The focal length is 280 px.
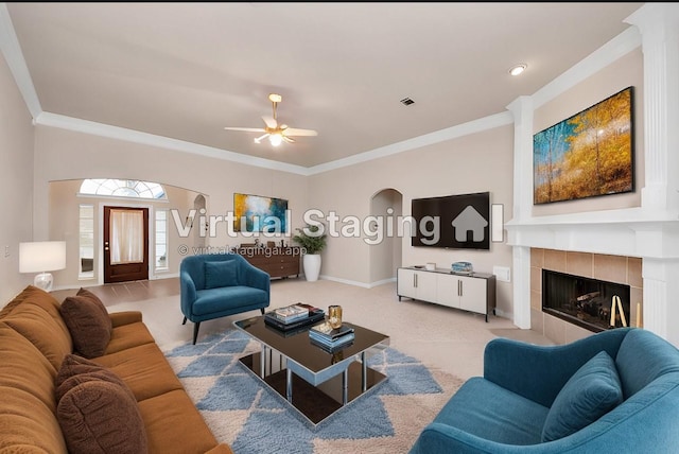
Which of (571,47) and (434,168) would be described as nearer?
(571,47)

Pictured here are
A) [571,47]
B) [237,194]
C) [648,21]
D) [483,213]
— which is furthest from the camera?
[237,194]

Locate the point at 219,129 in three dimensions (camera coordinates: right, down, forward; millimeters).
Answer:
(-2002, -1614, 4590)

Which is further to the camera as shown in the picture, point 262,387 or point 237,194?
point 237,194

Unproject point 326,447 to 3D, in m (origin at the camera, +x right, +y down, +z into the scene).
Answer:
(-0.08, 1.27, 1.60)

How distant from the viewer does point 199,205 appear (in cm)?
773

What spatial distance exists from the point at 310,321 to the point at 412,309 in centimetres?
231

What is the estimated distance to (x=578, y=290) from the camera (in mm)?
2949

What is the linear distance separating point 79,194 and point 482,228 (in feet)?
26.4

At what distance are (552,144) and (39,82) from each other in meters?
5.86

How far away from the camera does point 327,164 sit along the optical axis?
267 inches

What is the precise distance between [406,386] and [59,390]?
2.06m

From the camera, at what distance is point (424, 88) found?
325cm

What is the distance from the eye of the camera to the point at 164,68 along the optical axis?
9.29 feet

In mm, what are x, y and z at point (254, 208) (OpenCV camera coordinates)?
(-1961, -426, 6340)

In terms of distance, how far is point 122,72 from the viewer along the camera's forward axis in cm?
292

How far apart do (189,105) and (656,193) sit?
15.9 ft

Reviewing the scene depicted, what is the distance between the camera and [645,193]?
2.12 metres

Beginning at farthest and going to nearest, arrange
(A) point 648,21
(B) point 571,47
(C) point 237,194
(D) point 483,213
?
(C) point 237,194 → (D) point 483,213 → (B) point 571,47 → (A) point 648,21

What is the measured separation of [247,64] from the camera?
2748mm

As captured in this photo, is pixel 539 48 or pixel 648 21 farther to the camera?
pixel 539 48

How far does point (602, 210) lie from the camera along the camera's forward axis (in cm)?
254

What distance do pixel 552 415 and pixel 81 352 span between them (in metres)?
2.65
